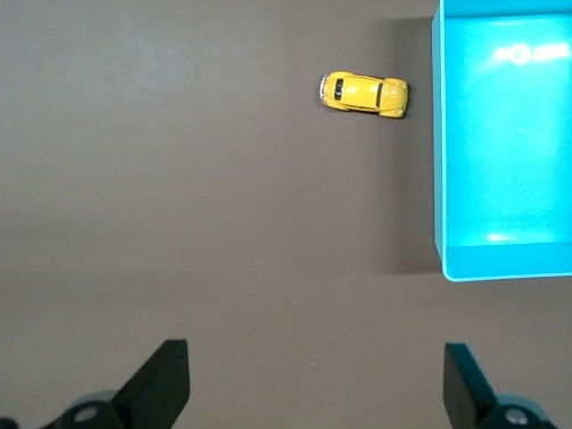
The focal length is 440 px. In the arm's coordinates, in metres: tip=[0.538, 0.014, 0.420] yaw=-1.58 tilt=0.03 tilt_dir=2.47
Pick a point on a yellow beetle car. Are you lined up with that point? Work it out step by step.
Yellow beetle car: pixel (344, 90)
Spot straight below the gripper: (344, 192)
Error right in the image ≈ 0.003 m
Error up in the image ≈ 0.131 m
Image right, in the arm's axes = (cos(yaw), sin(yaw)) = (cos(-1.58), sin(-1.58)) = (-0.009, -1.000)
Image up, in the arm's axes = (-sin(yaw), cos(yaw)) = (1.000, -0.009)
Move = error right × image right + error up × image up = 0.003 × (-0.009, -1.000) + 0.131 × (1.000, -0.009) = (0.131, -0.004) m
Goal = tip + move = (0.538, 0.014) + (0.131, -0.004) = (0.669, 0.010) m
Distance to move = √(0.131² + (-0.004)²) = 0.131 m
Lined up (within 0.02 m)? 0.131 ≥ 0.02, so no
